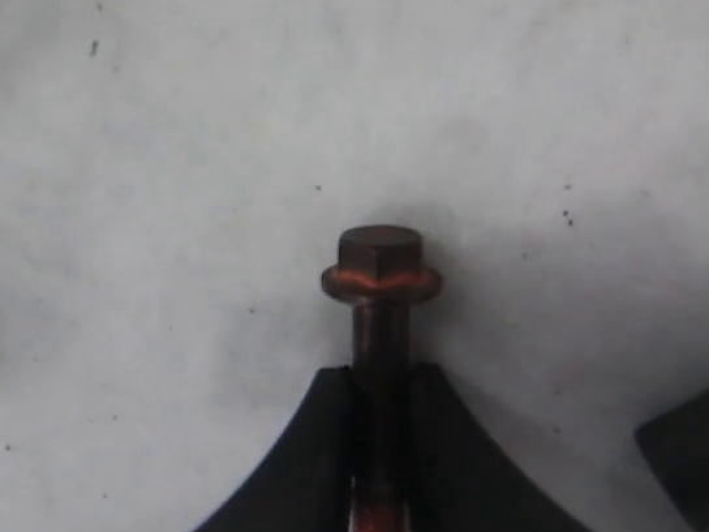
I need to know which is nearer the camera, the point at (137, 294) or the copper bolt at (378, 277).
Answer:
the copper bolt at (378, 277)
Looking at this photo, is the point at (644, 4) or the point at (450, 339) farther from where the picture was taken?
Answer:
the point at (450, 339)
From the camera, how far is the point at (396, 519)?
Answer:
11.2 centimeters
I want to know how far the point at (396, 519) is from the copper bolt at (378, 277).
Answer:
4.3 centimeters
